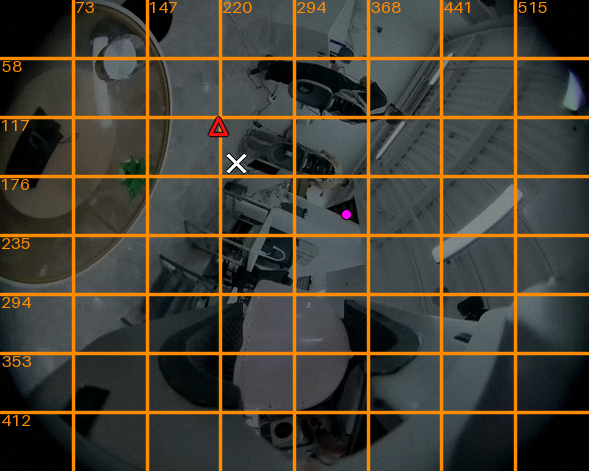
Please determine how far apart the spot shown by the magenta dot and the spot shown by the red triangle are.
about 3.81 m

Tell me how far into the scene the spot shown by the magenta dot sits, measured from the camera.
about 4.08 m

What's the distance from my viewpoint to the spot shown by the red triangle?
about 1.03 m

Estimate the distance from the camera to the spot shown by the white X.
about 1.73 m

